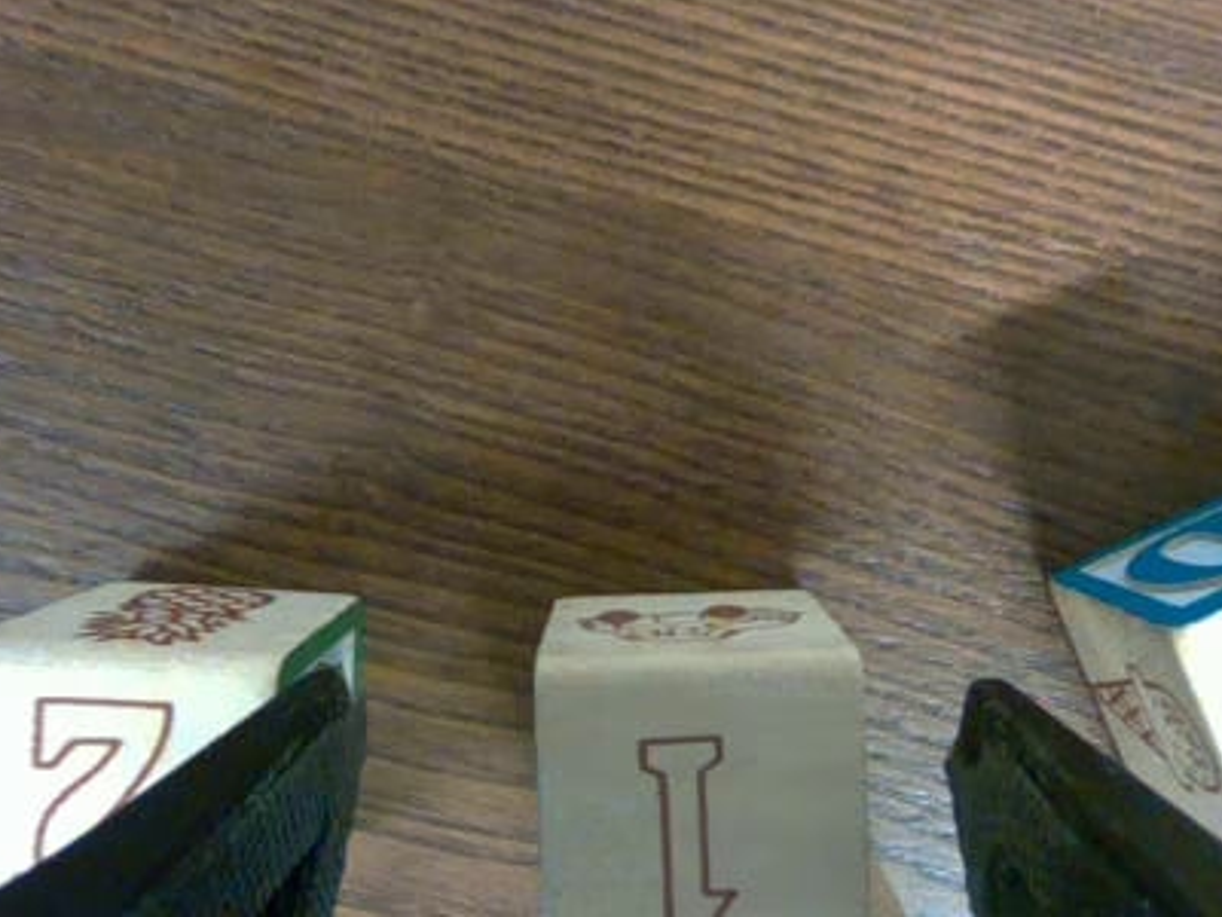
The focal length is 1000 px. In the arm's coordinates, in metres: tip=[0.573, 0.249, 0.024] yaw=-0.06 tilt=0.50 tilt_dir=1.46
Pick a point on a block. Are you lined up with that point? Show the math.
Block: at (704, 811)
Going straight down, the gripper lands at: (649, 727)
Error right in the picture ≈ 0.004 m
Error up in the picture ≈ -0.006 m
Picture right, in the arm's axes = (cos(yaw), sin(yaw)) = (cos(-0.06), sin(-0.06)) = (0.998, -0.060)
Picture up, in the arm's axes = (-sin(yaw), cos(yaw)) = (0.060, 0.998)
Move = error right * picture right + error up * picture up = 0.004 * (0.998, -0.060) + (-0.006) * (0.060, 0.998) = (0.004, -0.006) m
Goal = tip + move = (0.573, 0.249) + (0.004, -0.006) = (0.577, 0.243) m
Length of the move = sqrt(0.004^2 + (-0.006)^2) = 0.007 m
Lined up (within 0.02 m)? 0.007 < 0.02, so yes
